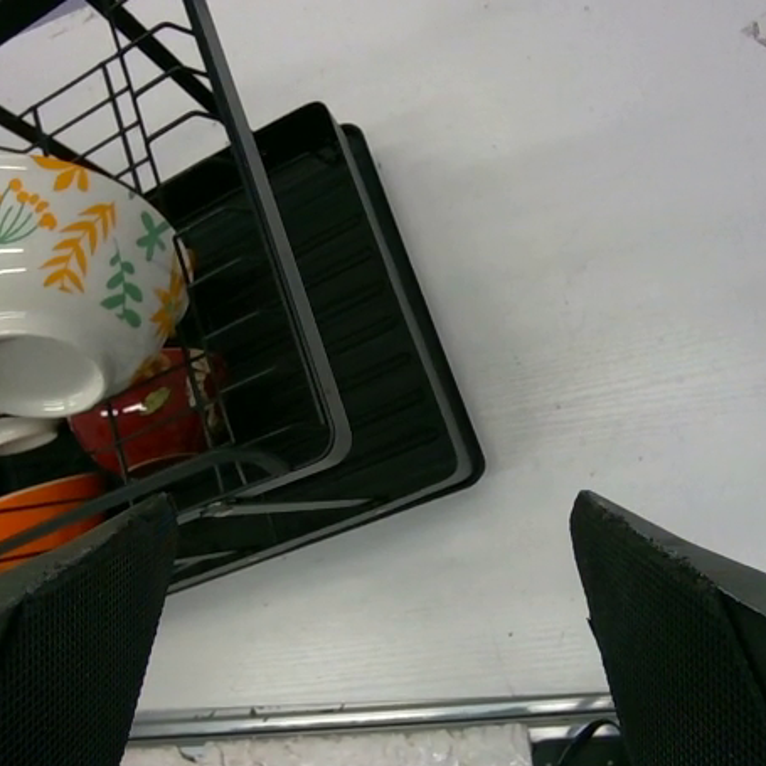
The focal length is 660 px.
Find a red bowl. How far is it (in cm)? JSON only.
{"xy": [152, 425], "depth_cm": 43.2}
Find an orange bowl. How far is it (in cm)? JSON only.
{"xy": [17, 512], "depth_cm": 45.7}
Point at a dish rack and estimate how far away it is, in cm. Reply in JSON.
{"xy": [342, 438], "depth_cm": 23.9}
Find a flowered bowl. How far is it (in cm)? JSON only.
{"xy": [36, 276], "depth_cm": 23.7}
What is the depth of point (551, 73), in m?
0.515
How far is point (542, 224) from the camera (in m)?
0.504
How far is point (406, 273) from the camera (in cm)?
49.9
